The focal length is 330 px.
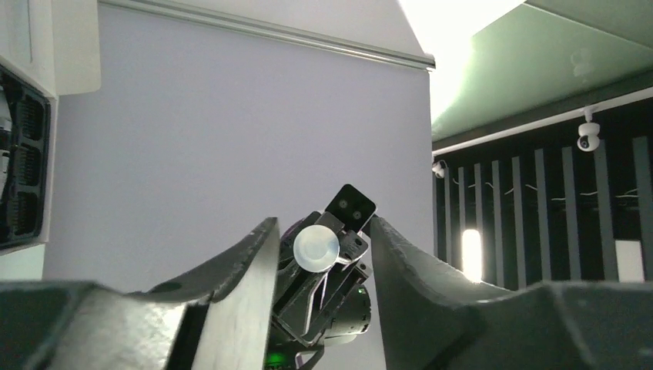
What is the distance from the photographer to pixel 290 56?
0.872 metres

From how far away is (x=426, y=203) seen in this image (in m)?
0.993

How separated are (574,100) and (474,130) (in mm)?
581

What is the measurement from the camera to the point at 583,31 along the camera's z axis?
1.149 meters

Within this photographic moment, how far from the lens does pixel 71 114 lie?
67.5cm

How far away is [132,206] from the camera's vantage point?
704 mm

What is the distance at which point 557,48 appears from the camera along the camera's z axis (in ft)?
4.091

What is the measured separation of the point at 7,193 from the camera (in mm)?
383

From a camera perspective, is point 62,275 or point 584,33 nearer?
point 62,275

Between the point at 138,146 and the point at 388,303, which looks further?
the point at 138,146

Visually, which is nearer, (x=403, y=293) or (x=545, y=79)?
(x=403, y=293)

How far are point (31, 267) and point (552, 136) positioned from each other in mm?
2101

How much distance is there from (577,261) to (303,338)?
186.0 cm

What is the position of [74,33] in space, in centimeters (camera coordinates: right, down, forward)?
(-37.3, -22.2, 48.1)

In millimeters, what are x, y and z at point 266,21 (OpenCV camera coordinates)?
(-158, -414, 835)

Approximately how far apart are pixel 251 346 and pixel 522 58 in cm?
155.1

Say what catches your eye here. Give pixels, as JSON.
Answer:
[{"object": "white cap", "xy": [316, 247]}]

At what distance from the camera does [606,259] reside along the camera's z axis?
4.887 feet
